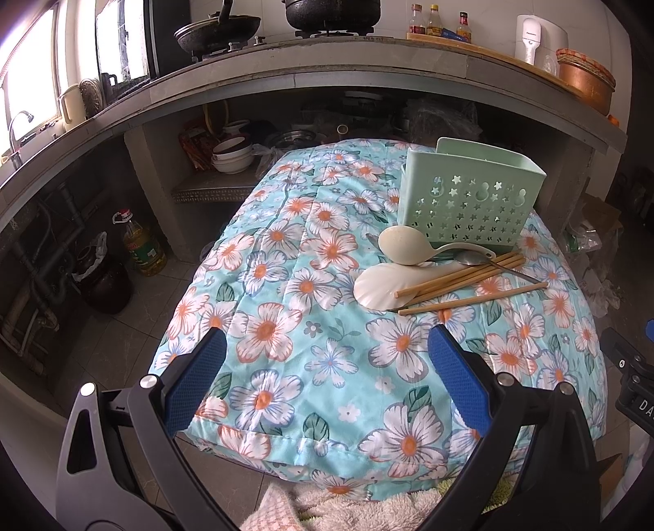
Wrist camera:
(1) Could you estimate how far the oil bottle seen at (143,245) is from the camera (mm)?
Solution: Close to 906mm.
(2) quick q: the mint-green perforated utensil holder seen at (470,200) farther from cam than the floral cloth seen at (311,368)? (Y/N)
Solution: Y
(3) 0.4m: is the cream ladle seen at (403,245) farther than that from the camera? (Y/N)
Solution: N
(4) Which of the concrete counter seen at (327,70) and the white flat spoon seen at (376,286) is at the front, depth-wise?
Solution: The closer one is the white flat spoon.
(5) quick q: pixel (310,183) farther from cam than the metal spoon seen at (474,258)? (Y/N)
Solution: Y
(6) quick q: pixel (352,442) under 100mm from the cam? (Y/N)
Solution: N
